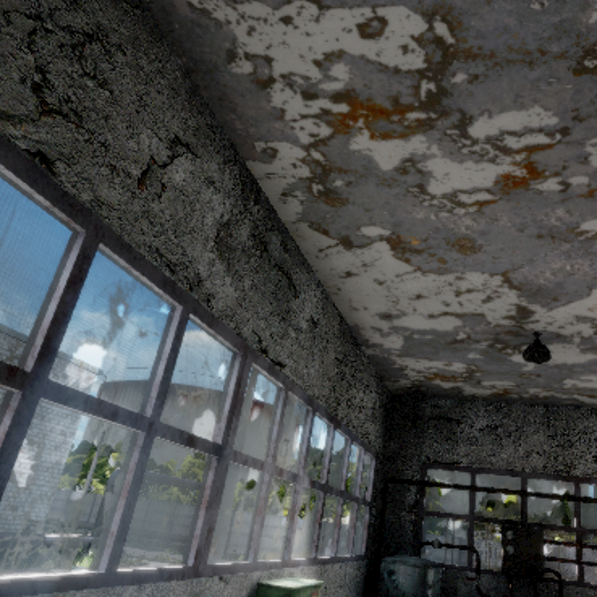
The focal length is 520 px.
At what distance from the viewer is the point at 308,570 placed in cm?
840

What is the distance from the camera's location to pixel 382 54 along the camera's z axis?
14.3ft

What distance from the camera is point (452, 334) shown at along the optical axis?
9721 millimetres

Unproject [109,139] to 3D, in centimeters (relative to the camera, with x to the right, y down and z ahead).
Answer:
(-136, -118, 415)

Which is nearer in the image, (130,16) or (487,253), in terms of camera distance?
(130,16)

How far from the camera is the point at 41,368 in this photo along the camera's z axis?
3.69 meters

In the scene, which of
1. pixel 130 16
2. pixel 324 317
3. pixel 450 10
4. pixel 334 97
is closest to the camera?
pixel 450 10

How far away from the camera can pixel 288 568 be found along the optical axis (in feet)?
25.1

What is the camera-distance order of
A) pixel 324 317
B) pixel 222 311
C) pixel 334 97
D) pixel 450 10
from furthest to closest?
pixel 324 317 > pixel 222 311 > pixel 334 97 > pixel 450 10

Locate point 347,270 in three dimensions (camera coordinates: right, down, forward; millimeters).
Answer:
(806, -426, 8117)

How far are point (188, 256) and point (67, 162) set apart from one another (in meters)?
1.52

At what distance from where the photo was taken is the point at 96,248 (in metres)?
4.11

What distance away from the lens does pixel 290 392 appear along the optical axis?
770 cm

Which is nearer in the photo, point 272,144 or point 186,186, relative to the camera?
point 186,186

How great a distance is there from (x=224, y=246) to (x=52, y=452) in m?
33.8

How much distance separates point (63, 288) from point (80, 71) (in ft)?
4.92

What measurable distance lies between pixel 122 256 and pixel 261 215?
2462mm

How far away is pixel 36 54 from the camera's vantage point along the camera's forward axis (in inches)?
140

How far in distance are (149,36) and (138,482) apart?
12.2 feet

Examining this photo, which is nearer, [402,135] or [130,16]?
[130,16]

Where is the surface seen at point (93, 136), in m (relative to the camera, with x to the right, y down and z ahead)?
(-1.42, -1.15, 4.01)

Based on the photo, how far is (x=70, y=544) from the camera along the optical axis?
30.1m

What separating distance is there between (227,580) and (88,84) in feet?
16.7
